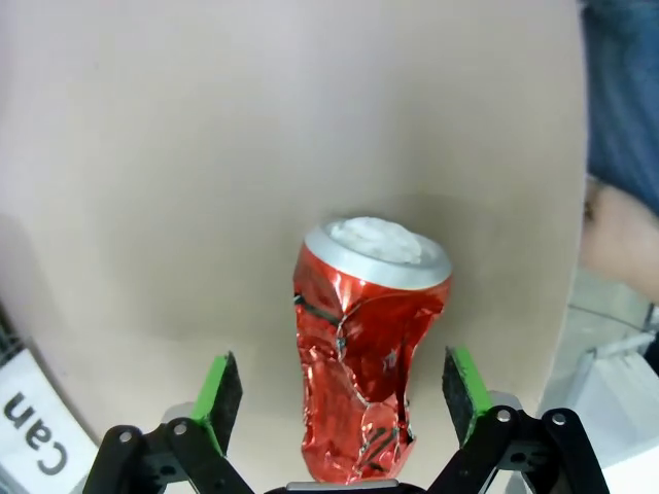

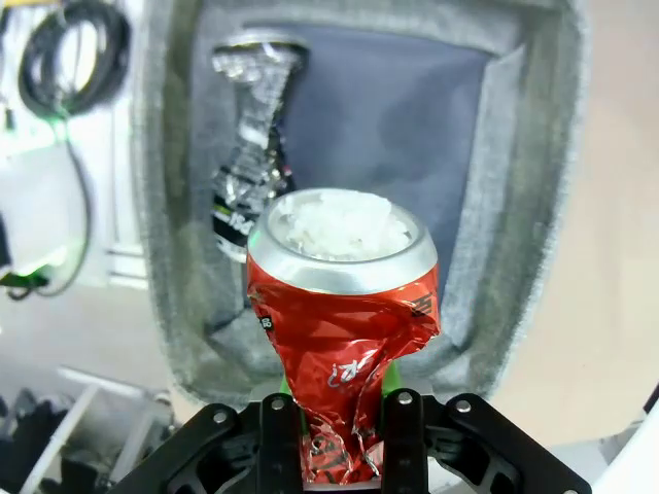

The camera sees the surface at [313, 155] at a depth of 24cm.
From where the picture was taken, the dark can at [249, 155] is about 19cm away.
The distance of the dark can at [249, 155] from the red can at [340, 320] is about 13cm.
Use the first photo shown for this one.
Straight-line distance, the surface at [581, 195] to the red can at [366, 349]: 12cm.
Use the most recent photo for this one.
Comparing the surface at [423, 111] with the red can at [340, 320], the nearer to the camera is the red can at [340, 320].
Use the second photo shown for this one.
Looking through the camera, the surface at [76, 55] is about 32cm away.
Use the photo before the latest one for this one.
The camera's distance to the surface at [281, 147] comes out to 14cm.
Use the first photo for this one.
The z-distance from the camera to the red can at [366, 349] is 12cm.
